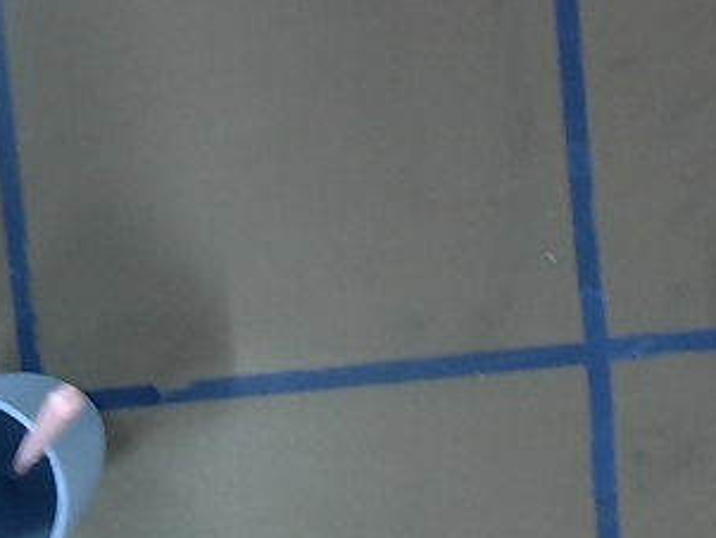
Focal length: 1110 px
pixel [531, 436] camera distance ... 19 in
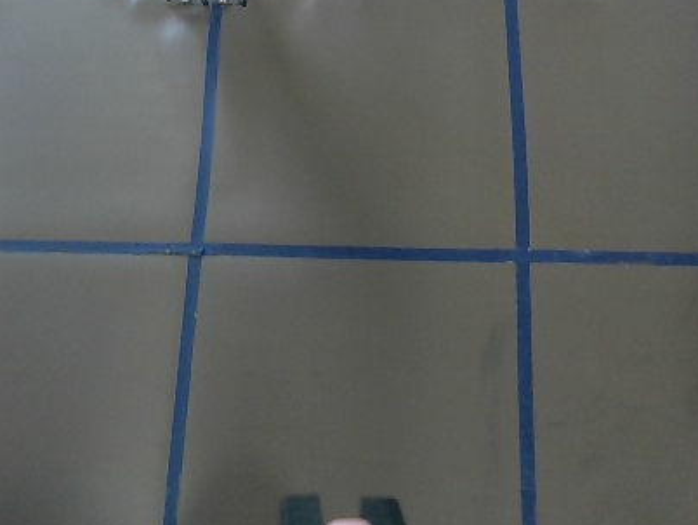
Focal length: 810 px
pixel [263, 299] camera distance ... 23 in
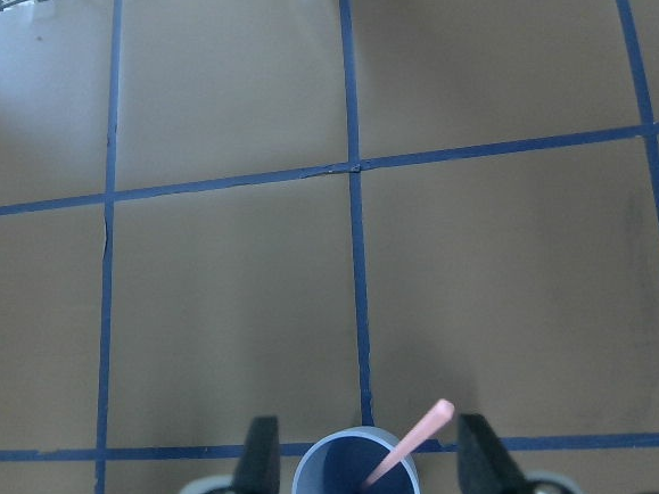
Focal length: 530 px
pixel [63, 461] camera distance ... 19 in
